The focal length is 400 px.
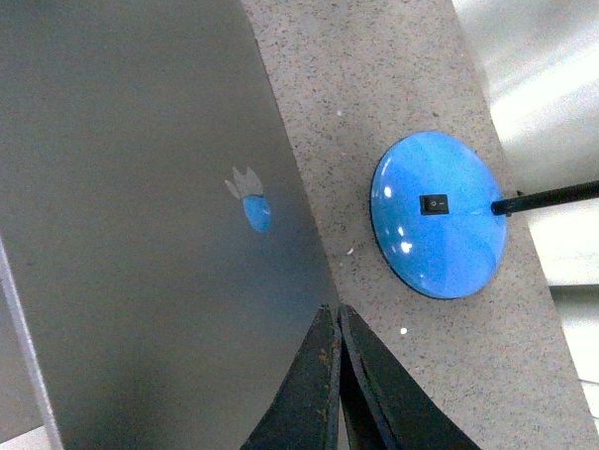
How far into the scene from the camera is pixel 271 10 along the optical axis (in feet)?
0.982

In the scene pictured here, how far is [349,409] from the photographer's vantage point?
86mm

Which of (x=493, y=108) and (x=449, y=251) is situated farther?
(x=493, y=108)

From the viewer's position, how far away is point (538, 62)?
374 mm

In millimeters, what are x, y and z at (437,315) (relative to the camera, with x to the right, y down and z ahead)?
(109, 72, 313)

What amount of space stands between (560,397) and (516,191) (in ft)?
0.635

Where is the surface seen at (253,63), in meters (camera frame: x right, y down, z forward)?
(-0.031, -0.111, 0.271)

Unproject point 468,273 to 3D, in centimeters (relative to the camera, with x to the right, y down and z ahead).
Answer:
(13.4, 3.8, 31.3)

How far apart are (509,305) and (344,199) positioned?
0.187 m

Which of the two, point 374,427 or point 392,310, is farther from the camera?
point 392,310

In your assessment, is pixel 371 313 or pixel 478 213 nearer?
pixel 371 313

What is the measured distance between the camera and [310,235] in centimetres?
26.5

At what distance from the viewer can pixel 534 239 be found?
384mm

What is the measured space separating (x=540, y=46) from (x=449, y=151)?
168mm

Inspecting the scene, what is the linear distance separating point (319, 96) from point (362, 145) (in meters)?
0.050

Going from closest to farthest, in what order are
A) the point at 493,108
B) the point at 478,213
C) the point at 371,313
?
the point at 371,313 < the point at 478,213 < the point at 493,108

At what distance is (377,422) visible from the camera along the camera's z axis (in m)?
0.068

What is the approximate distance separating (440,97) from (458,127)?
0.032 m

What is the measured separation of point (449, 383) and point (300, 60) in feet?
0.900

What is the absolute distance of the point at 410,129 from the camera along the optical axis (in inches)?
13.30

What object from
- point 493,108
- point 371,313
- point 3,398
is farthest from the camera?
point 493,108

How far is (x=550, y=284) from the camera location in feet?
1.270

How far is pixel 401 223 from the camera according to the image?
0.292 m
